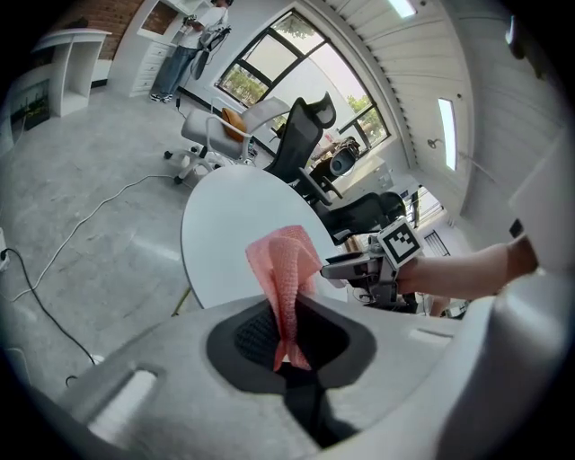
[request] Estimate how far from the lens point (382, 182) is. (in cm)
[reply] 293.6 centimeters
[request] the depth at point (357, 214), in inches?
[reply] 42.1 inches
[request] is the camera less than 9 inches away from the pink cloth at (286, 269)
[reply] Yes
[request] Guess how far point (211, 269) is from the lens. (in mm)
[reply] 156 millimeters
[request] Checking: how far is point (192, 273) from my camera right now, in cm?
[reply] 13.7 centimeters
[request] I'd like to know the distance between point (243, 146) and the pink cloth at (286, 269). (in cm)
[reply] 101.1 centimeters
